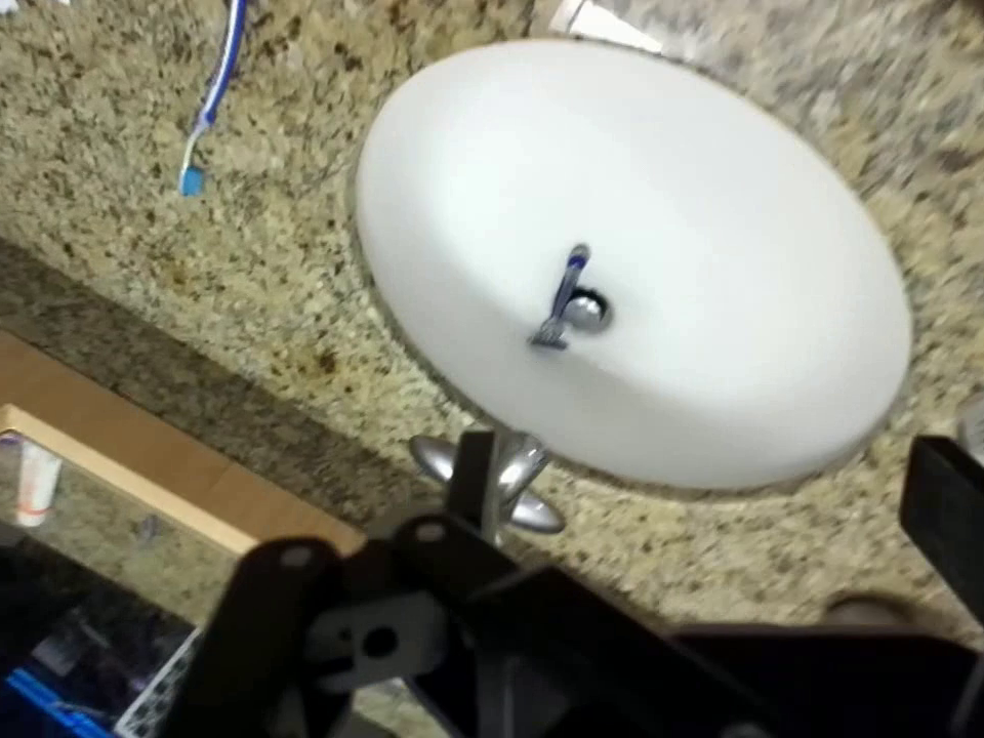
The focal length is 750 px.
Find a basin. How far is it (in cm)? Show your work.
Position in the image: (552, 145)
Edges: (376, 120), (887, 411)
Size in the image = √((887 - 376)² + (411 - 120)²) = 588 px
Real size ≈ 39.8 cm
Distance = focal length × real size / size in the image = 750 × 39.8 / 588 = 50.8 cm
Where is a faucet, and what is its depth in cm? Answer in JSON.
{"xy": [521, 457], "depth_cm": 55.2}
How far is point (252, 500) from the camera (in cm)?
62.4
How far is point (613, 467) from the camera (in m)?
0.646
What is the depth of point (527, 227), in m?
0.520
